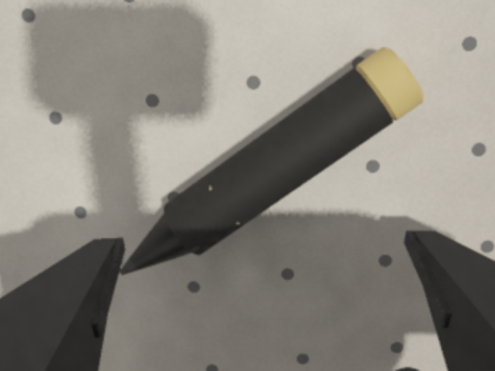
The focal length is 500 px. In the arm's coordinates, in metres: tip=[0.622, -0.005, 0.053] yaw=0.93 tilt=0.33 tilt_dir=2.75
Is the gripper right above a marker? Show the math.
Marker: pixel (282, 159)
Where the gripper would land: (266, 217)
Offset right in the image ≈ 0.005 m
Offset up in the image ≈ 0.022 m
Image right, in the arm's axes = (cos(yaw), sin(yaw)) = (cos(0.93), sin(0.93)) = (0.598, 0.802)
Image up, in the arm's axes = (-sin(yaw), cos(yaw)) = (-0.802, 0.598)
Move = offset right · image right + offset up · image up = 0.005 · (0.598, 0.802) + 0.022 · (-0.802, 0.598) = (-0.015, 0.017) m
New position = tip + move = (0.622, -0.005) + (-0.015, 0.017) = (0.607, 0.012) m
Length of the move = √((-0.015)² + 0.017²) = 0.023 m
Lined up (within 0.02 m)? 0.023 ≥ 0.02, so no
